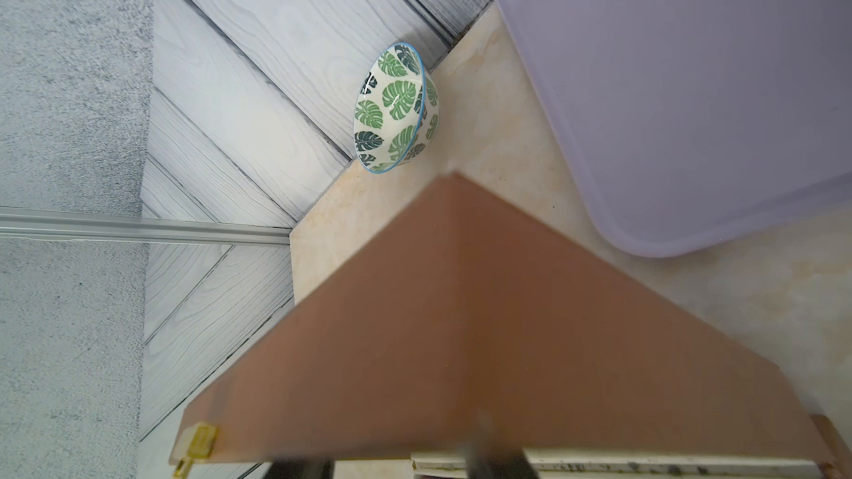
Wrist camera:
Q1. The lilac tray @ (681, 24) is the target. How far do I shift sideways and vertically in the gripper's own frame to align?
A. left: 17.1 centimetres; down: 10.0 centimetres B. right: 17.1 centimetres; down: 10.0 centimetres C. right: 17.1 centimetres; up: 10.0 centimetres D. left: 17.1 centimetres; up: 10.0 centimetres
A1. C.

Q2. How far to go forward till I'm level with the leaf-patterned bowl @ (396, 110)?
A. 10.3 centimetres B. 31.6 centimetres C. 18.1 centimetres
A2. B.

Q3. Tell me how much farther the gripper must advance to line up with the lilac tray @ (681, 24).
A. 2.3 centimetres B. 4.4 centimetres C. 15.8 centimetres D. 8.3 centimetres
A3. C.

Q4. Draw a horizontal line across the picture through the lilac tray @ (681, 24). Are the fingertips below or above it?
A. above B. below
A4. B.

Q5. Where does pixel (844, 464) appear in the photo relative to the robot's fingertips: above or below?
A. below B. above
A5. A.

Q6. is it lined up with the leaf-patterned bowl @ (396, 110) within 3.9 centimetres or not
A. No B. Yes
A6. B.

